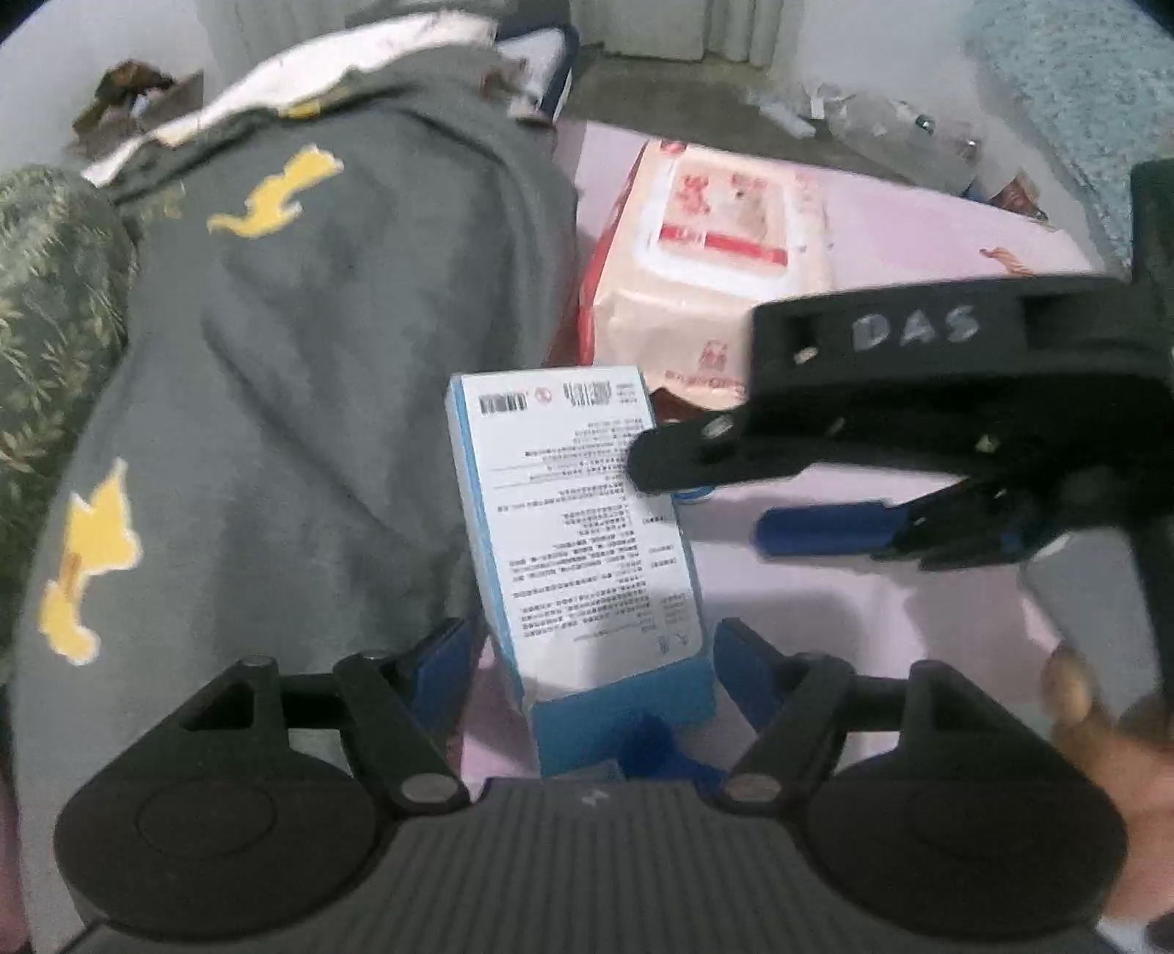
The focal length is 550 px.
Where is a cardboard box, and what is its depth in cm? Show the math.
Pixel: (585, 564)
Edges: (531, 371), (626, 726)
Apparent size = sqrt((626 - 531)^2 + (726 - 371)^2) = 367 px
True size ≈ 12.0 cm
Distance from the camera = focal length * true size / apparent size = 550 * 12.0 / 367 = 18.0 cm
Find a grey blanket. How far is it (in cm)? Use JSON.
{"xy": [258, 492], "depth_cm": 13.9}
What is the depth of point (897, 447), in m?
0.101
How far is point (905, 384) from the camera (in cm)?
7.7
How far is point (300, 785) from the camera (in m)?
0.055
